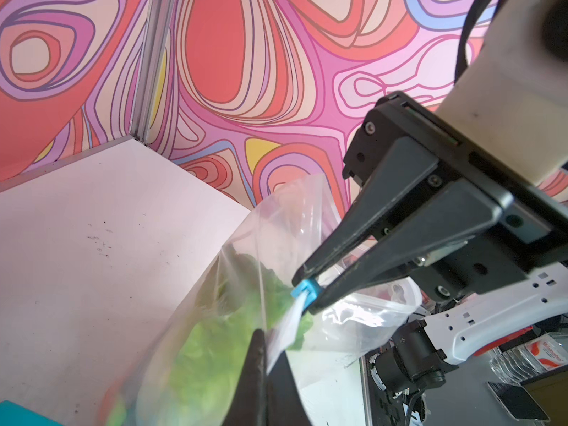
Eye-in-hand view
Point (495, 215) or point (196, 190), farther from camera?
point (196, 190)
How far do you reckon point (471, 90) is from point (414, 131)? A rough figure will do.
roughly 1 inch
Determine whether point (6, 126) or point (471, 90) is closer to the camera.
point (471, 90)
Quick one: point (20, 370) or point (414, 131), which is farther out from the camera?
point (20, 370)
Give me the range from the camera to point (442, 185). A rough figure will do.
roughly 5 inches
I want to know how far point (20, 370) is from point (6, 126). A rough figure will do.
roughly 14 inches
